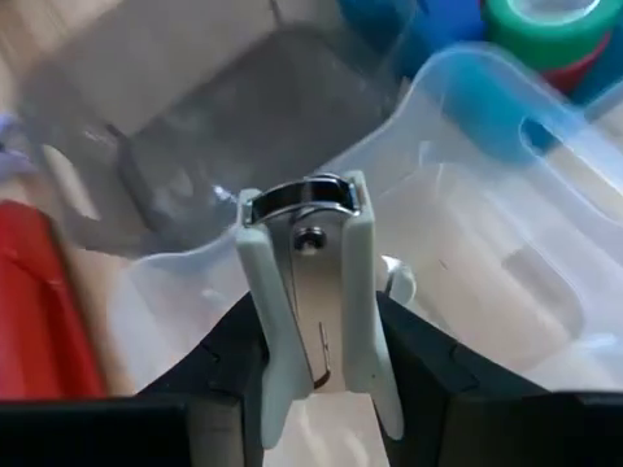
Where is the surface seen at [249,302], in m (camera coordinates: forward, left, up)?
(0.094, 0.014, -0.016)

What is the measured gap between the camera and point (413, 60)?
223 mm

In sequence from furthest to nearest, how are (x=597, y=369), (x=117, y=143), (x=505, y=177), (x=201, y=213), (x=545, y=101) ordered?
1. (x=117, y=143)
2. (x=201, y=213)
3. (x=505, y=177)
4. (x=597, y=369)
5. (x=545, y=101)

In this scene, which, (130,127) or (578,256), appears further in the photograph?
(130,127)

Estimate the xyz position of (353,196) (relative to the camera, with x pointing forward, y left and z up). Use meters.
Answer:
(0.069, -0.007, 0.006)

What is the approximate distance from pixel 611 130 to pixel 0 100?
45.5 centimetres

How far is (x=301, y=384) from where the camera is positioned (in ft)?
0.270

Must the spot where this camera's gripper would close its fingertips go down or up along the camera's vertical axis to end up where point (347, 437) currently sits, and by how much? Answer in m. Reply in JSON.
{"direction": "down", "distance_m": 0.086}

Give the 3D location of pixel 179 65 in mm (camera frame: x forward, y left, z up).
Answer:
(318, 103, 131)

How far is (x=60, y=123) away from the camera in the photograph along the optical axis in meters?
0.246

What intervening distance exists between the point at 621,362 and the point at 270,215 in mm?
213

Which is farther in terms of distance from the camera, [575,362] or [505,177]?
[505,177]

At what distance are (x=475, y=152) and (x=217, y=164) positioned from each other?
0.533 feet

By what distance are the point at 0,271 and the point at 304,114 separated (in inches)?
8.24

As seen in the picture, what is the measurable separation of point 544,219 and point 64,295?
11.29 inches

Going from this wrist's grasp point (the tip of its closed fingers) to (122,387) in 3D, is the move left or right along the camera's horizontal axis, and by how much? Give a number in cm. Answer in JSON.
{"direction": "left", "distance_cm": 11.6}

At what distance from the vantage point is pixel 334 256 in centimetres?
7.1

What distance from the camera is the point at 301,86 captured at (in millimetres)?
290

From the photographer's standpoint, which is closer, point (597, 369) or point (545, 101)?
point (545, 101)

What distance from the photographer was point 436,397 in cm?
6.4

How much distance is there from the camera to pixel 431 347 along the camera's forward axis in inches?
2.92

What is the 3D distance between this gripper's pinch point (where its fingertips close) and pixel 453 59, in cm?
14.6

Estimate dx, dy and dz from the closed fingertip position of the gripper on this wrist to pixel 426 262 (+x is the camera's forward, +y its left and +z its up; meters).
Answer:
(0.127, -0.061, 0.002)

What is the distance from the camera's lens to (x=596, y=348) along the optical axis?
0.685ft

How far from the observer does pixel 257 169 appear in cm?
27.5

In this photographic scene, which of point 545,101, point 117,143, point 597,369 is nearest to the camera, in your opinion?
point 545,101

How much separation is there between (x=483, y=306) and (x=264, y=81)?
0.674ft
